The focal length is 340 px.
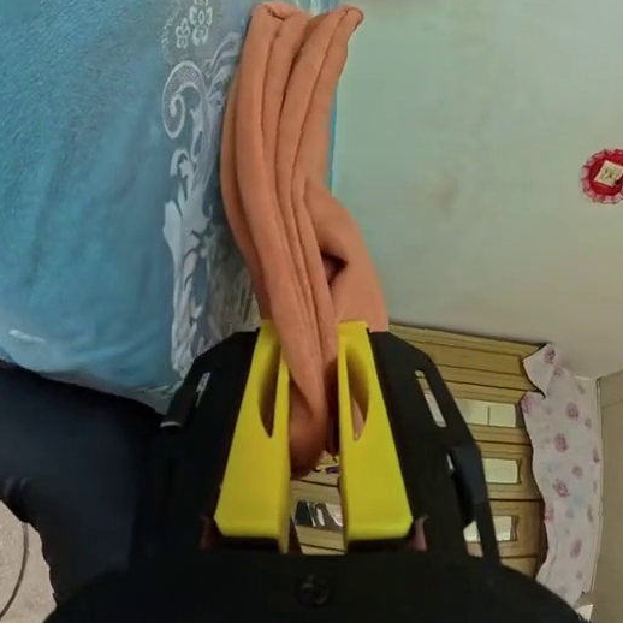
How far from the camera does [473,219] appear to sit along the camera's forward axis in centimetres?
149.9

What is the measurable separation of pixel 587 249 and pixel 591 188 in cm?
42.8

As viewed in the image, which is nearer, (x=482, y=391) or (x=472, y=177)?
(x=472, y=177)

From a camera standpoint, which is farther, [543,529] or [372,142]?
[543,529]

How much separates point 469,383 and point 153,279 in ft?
8.018

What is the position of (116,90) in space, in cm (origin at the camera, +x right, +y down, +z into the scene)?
(-10.1, -11.7, 13.8)

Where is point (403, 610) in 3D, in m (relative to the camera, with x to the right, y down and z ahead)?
(0.015, 0.048, 0.040)

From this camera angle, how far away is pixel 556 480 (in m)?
1.766

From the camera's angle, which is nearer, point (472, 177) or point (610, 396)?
point (472, 177)

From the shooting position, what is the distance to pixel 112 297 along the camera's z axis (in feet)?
0.622

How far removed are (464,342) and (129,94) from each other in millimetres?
2609

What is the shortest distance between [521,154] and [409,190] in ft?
1.688

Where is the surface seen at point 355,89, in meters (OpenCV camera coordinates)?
(0.155, -0.795, 1.060)

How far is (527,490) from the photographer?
72.50 inches

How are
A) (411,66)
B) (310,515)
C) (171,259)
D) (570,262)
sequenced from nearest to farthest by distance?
(171,259) < (411,66) < (570,262) < (310,515)

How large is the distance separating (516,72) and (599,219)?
87.2cm

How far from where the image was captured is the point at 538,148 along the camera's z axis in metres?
1.080

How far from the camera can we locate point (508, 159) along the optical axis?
3.832 ft

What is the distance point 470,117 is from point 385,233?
0.763 m

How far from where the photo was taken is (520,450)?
1981 millimetres

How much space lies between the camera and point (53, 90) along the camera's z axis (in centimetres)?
10.0

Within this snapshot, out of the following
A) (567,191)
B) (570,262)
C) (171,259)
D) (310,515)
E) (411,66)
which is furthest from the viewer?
(310,515)

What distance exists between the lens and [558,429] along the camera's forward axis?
1970 millimetres
